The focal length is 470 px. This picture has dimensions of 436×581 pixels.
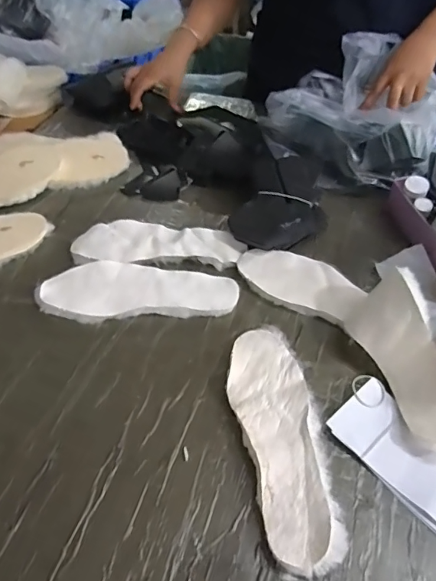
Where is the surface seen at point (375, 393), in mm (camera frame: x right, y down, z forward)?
(188, 123, 557)

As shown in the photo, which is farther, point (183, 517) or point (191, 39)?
point (191, 39)

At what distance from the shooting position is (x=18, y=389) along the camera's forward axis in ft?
1.86

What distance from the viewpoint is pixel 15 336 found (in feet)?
2.04

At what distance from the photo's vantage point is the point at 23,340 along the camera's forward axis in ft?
2.02

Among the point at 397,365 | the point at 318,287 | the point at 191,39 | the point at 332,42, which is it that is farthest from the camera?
the point at 191,39

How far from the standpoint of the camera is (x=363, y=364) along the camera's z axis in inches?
23.41

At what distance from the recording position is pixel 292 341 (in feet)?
2.04

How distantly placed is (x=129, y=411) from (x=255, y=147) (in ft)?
1.76

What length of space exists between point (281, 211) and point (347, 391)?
0.989 feet

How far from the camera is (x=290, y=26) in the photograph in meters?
0.90

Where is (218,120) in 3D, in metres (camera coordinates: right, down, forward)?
(0.001, -0.340, 0.933)

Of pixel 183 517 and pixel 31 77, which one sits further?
pixel 31 77

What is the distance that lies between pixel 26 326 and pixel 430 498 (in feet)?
1.74

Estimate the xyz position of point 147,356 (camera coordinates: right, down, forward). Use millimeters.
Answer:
(-91, 86, 607)

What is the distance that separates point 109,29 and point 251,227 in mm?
763

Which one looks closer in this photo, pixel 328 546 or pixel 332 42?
pixel 328 546

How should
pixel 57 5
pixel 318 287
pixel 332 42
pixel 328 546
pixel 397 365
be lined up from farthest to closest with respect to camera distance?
1. pixel 57 5
2. pixel 332 42
3. pixel 318 287
4. pixel 397 365
5. pixel 328 546

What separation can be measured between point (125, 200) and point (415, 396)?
562 mm

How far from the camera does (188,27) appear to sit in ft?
3.14

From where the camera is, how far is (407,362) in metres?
0.54

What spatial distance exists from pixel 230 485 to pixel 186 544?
0.07m

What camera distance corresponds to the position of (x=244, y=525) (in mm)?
466
